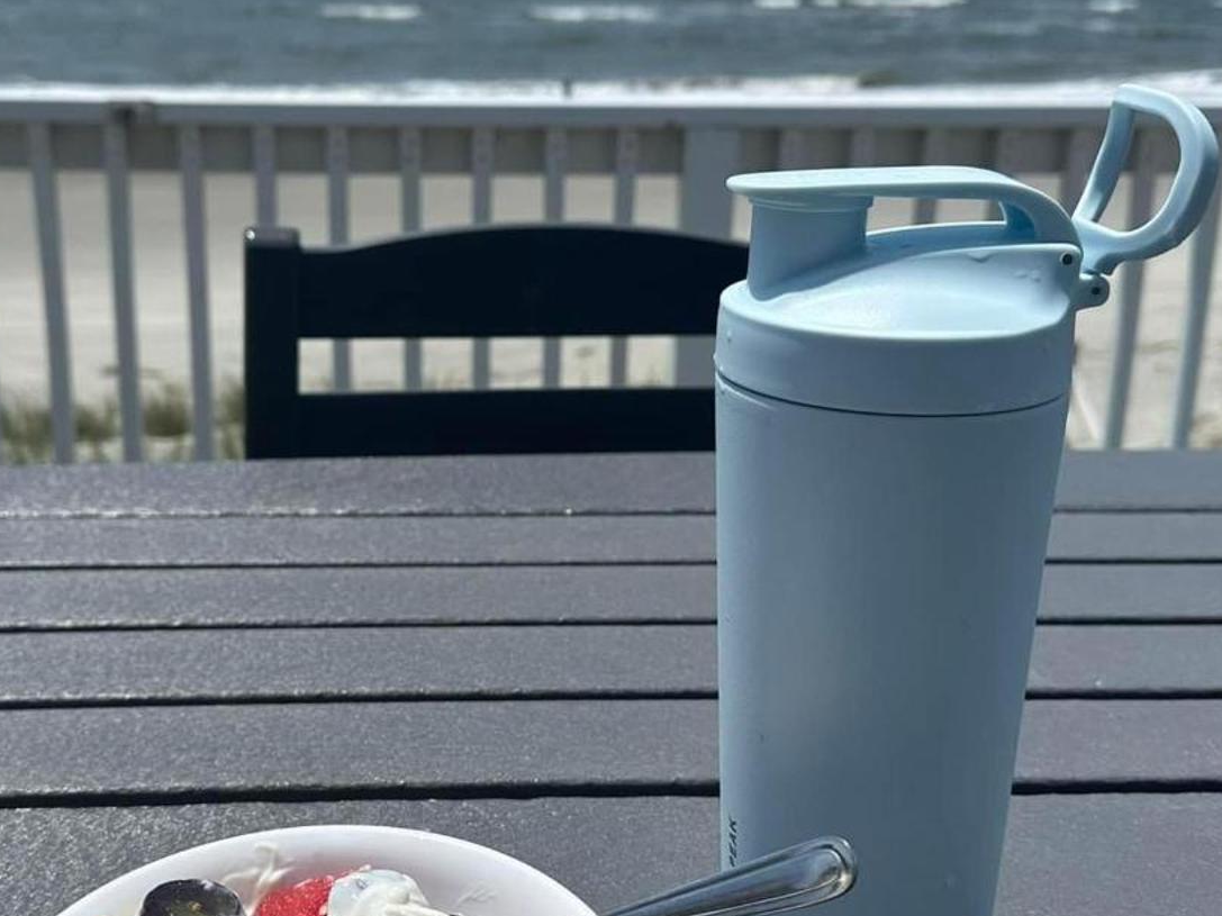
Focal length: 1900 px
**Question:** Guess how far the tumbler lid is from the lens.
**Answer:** About 45.4 centimetres.

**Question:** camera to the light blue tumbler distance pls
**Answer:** About 45.0 centimetres.

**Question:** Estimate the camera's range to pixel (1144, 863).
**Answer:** About 58.1 centimetres.

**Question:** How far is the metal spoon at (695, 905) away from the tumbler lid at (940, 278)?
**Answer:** About 16.1 centimetres.

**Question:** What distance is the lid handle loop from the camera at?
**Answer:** About 43.9 centimetres.

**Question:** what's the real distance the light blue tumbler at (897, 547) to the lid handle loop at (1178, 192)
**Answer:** About 10.5 centimetres.

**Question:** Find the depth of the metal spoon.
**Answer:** About 45.2 centimetres.

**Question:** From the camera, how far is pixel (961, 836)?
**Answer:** About 48.4 centimetres.

